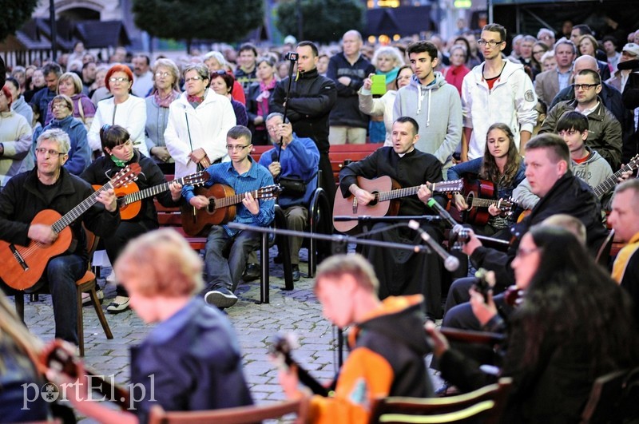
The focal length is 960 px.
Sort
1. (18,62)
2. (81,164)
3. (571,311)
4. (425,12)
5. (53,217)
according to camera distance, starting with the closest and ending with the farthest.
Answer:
1. (571,311)
2. (53,217)
3. (81,164)
4. (18,62)
5. (425,12)

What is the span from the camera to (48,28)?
1832 inches

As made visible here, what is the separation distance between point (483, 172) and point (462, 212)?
0.41 metres

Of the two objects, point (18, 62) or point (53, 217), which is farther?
point (18, 62)

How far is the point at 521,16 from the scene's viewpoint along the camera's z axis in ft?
60.7

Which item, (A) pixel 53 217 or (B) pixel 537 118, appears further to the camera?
(B) pixel 537 118

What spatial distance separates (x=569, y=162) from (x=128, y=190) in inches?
171

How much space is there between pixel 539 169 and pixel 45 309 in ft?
16.8

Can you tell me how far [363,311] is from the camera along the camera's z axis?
408 cm

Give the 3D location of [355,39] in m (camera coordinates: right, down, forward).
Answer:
(0.49, -2.32, 12.93)

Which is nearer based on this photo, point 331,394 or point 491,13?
point 331,394

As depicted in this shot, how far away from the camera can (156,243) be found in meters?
3.94

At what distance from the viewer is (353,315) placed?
13.5 ft

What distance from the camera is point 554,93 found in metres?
12.1

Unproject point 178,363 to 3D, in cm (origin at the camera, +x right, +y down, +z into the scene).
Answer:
(-57, 61, 389)

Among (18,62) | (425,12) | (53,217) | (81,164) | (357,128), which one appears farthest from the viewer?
(425,12)

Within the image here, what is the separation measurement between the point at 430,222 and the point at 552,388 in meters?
4.49

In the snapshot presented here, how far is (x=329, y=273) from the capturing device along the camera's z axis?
4074 mm

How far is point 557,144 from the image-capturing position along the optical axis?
6.36m

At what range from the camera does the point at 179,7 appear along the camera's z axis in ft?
142

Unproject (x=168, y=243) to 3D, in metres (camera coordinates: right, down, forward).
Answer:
(-0.62, 0.13, 3.96)

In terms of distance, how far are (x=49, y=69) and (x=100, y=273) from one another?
433 centimetres

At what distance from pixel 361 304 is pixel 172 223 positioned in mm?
6093
